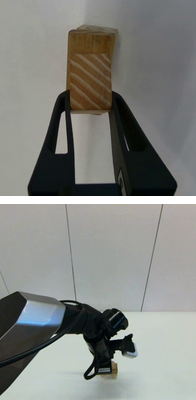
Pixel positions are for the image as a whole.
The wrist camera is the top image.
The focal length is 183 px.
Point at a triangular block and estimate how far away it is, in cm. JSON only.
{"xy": [90, 82], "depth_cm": 10.7}
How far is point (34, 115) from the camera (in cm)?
20.9
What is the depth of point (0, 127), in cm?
22.9
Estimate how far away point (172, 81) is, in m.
0.162
